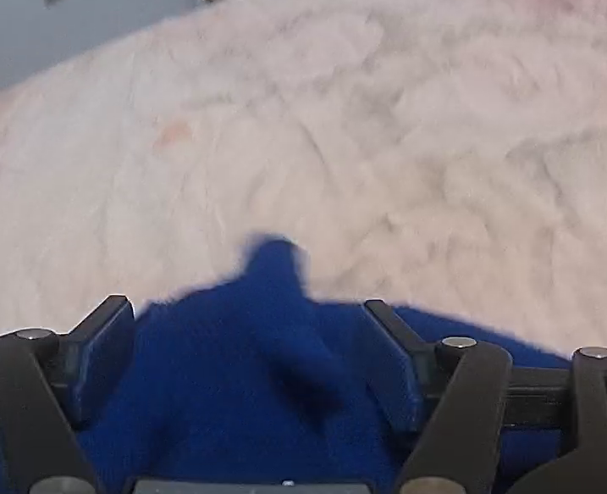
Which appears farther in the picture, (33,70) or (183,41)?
(33,70)

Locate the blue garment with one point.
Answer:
(223,382)

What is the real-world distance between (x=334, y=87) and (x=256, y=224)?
103mm

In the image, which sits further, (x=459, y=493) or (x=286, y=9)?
(x=286, y=9)

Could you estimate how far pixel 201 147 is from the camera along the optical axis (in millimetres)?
341

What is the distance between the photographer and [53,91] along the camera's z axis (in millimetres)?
493

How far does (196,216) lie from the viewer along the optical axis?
0.972 ft

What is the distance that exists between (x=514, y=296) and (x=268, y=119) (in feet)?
0.597

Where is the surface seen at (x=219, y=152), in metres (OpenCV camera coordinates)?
(-0.044, -0.050, 0.330)

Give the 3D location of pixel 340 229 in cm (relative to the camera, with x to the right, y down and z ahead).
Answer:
(1.5, -0.7, 25.7)

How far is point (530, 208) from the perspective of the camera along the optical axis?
0.746 ft

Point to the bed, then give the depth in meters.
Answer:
(511, 136), 0.259 meters

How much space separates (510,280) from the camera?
8.23 inches

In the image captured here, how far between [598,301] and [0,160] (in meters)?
0.406

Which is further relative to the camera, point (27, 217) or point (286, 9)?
point (286, 9)

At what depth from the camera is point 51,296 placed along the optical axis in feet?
0.945

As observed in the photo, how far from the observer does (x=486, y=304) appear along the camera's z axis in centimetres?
20.6

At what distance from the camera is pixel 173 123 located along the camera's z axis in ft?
1.223

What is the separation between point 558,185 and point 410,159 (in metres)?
0.069
